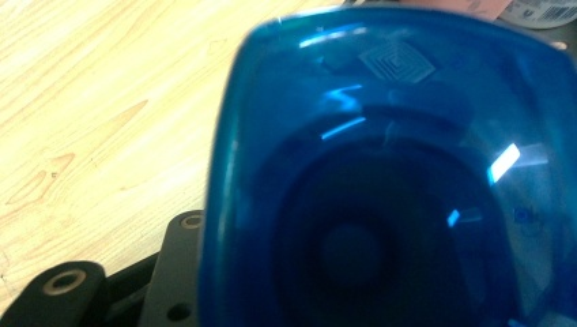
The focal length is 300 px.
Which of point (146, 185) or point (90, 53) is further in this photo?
point (90, 53)

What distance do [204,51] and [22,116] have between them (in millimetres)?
163

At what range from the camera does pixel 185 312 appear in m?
0.054

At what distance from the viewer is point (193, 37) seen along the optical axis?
25.8 cm

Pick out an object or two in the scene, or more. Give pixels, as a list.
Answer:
- blue bottle (381, 177)

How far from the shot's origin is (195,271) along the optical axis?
6.2cm

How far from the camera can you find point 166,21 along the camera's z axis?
0.264 metres

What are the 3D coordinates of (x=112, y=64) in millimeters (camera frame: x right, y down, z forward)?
(-154, -86, 255)

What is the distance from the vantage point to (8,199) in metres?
0.230

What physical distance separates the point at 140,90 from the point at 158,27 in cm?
6.2

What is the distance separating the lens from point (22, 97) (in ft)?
0.828

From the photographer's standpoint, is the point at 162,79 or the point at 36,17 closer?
the point at 162,79

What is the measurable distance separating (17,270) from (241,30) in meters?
0.254

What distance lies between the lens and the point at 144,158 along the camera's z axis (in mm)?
232

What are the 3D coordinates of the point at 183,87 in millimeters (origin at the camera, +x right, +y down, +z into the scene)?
(-88, -63, 246)

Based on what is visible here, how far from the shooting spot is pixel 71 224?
0.729 ft

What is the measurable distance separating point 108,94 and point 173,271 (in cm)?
24.1
